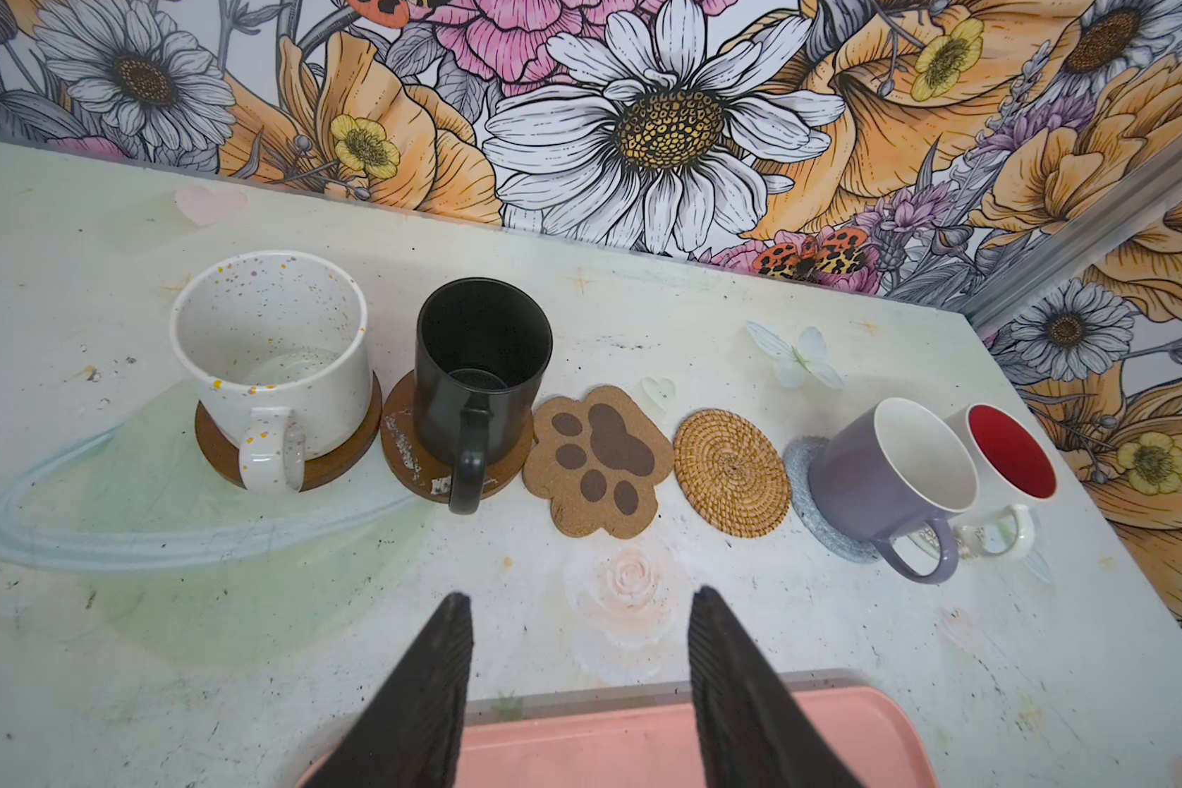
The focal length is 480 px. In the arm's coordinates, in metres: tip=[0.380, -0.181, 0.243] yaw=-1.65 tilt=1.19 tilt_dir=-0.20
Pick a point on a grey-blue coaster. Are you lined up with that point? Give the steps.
Grey-blue coaster: pixel (805, 448)
Where the gripper would land, going straight down: (458, 727)
Offset right in the image ≈ 0.286 m
Offset up in the image ≈ 0.196 m
Image right, in the arm's axes = (cos(yaw), sin(yaw)) = (cos(-1.65), sin(-1.65)) = (-0.079, -0.997)
Image up, in the arm's axes = (-sin(yaw), cos(yaw)) = (0.997, -0.079)
Move = offset right × image right + offset up × image up = 0.286 × (-0.079, -0.997) + 0.196 × (0.997, -0.079) = (0.173, -0.301) m
Target = tip + move = (0.380, -0.181) + (0.173, -0.301) = (0.553, -0.482) m
Distance to move = √(0.173² + (-0.301)²) = 0.347 m
Lined up (within 0.02 m)? 0.347 ≥ 0.02, so no
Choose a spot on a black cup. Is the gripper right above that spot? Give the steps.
Black cup: pixel (484, 334)
Where the gripper would land, going straight down: (458, 727)
Offset right in the image ≈ -0.021 m (measured in the arm's xy plane; from this camera angle, the point appears right of the landing spot)
Offset up in the image ≈ 0.201 m
Image right, in the arm's axes = (cos(yaw), sin(yaw)) = (cos(-1.65), sin(-1.65)) = (-0.079, -0.997)
Image up, in the arm's axes = (-sin(yaw), cos(yaw)) = (0.997, -0.079)
Move = offset right × image right + offset up × image up = -0.021 × (-0.079, -0.997) + 0.201 × (0.997, -0.079) = (0.202, 0.005) m
Target = tip + move = (0.380, -0.181) + (0.202, 0.005) = (0.582, -0.176) m
Distance to move = √(0.202² + 0.005²) = 0.202 m
Lined up (within 0.02 m)? 0.202 ≥ 0.02, so no
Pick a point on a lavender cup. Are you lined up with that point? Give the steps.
Lavender cup: pixel (893, 472)
Where the gripper would land, going straight down: (458, 727)
Offset right in the image ≈ 0.274 m
Offset up in the image ≈ 0.131 m
Image right, in the arm's axes = (cos(yaw), sin(yaw)) = (cos(-1.65), sin(-1.65)) = (-0.079, -0.997)
Image up, in the arm's axes = (-sin(yaw), cos(yaw)) = (0.997, -0.079)
Move = offset right × image right + offset up × image up = 0.274 × (-0.079, -0.997) + 0.131 × (0.997, -0.079) = (0.109, -0.284) m
Target = tip + move = (0.380, -0.181) + (0.109, -0.284) = (0.489, -0.465) m
Distance to move = √(0.109² + (-0.284)²) = 0.304 m
Lined up (within 0.02 m)? 0.304 ≥ 0.02, so no
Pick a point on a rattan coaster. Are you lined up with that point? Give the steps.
Rattan coaster: pixel (729, 465)
Where the gripper would land, going straight down: (458, 727)
Offset right in the image ≈ 0.201 m
Offset up in the image ≈ 0.169 m
Image right, in the arm's axes = (cos(yaw), sin(yaw)) = (cos(-1.65), sin(-1.65)) = (-0.079, -0.997)
Image up, in the arm's axes = (-sin(yaw), cos(yaw)) = (0.997, -0.079)
Move = offset right × image right + offset up × image up = 0.201 × (-0.079, -0.997) + 0.169 × (0.997, -0.079) = (0.153, -0.214) m
Target = tip + move = (0.380, -0.181) + (0.153, -0.214) = (0.533, -0.395) m
Distance to move = √(0.153² + (-0.214)²) = 0.263 m
Lined up (within 0.02 m)? 0.263 ≥ 0.02, so no
